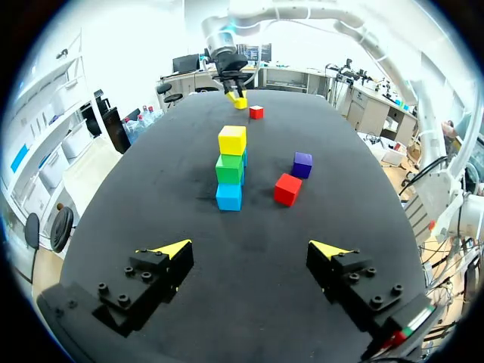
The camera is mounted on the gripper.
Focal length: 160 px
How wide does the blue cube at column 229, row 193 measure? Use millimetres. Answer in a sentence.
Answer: For the blue cube at column 229, row 193, the width is 32 millimetres.
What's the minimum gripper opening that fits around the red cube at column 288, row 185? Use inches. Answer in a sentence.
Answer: The real width of the red cube at column 288, row 185 is roughly 1.3 inches.
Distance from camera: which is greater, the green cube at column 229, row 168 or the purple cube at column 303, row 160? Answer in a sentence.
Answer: Between the green cube at column 229, row 168 and the purple cube at column 303, row 160, the greater distance from the camera belongs to the purple cube.
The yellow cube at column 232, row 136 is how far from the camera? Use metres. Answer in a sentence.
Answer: Measured from the camera, the yellow cube at column 232, row 136 is 0.190 metres away.
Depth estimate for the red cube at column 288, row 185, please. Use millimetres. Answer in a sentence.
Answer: From where the picture was taken, the red cube at column 288, row 185 is about 214 millimetres away.
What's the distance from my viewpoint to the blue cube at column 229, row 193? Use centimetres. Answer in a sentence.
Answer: The camera is separated from the blue cube at column 229, row 193 by 20.5 centimetres.
